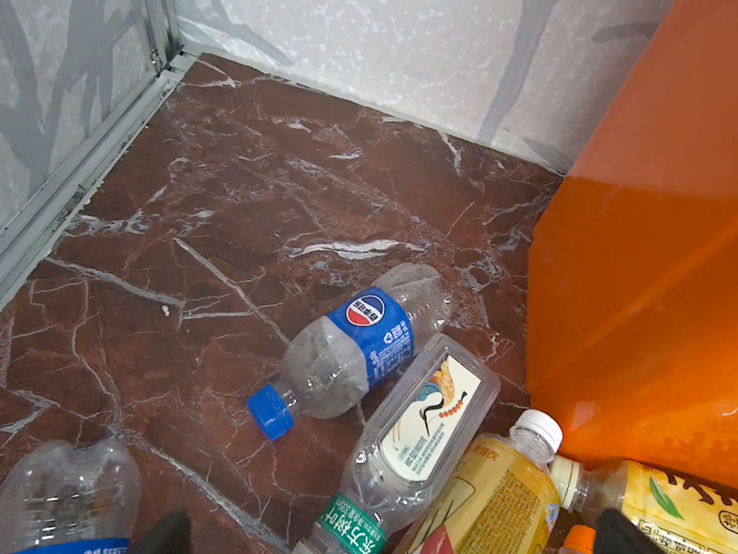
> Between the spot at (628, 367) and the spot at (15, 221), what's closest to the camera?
The spot at (628, 367)
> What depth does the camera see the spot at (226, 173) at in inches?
16.2 in
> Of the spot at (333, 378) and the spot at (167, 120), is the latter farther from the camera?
Yes
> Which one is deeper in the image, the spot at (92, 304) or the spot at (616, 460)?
The spot at (92, 304)
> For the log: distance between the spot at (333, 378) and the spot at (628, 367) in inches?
6.8 in
